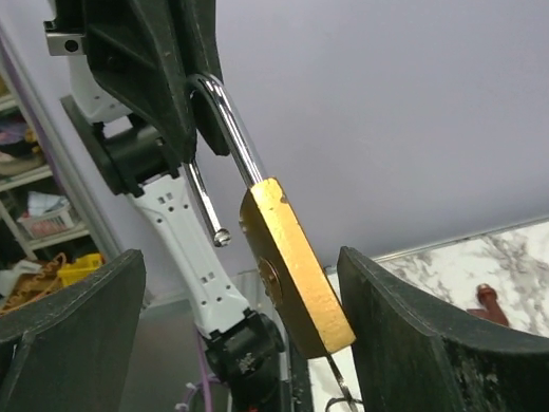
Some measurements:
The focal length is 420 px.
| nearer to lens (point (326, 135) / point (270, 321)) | point (270, 321) |
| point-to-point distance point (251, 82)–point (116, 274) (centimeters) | 59 |
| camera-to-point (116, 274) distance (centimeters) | 12 |
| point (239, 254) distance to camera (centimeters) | 83 |
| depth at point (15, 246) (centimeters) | 246 |
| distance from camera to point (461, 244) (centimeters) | 74 |
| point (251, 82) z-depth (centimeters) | 67 |
